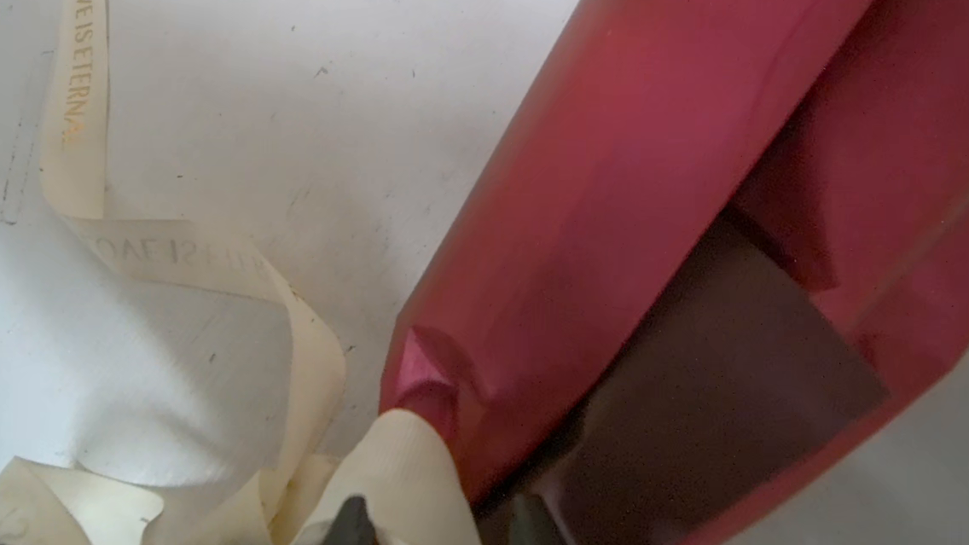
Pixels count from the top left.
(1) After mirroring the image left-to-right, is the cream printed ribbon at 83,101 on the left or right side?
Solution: right
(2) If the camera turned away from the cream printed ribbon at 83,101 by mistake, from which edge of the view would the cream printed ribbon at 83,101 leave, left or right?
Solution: left
